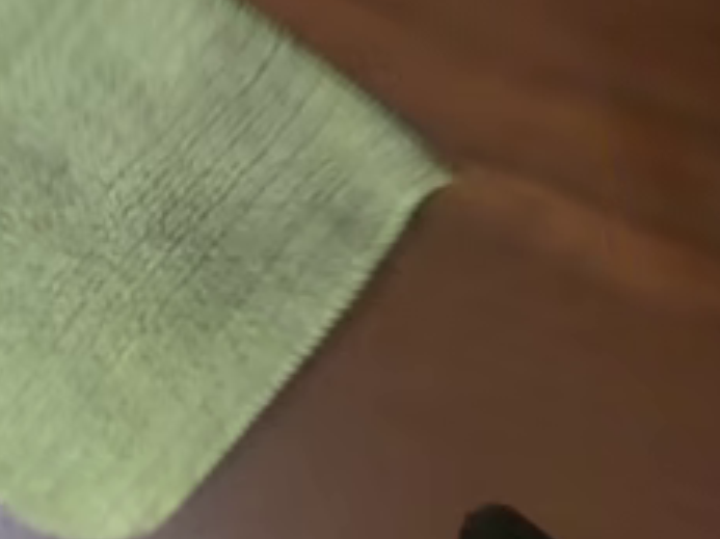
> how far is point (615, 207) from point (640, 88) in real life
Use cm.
3.2
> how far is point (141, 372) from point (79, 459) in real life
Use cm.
3.0
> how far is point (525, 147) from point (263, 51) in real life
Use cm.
7.5
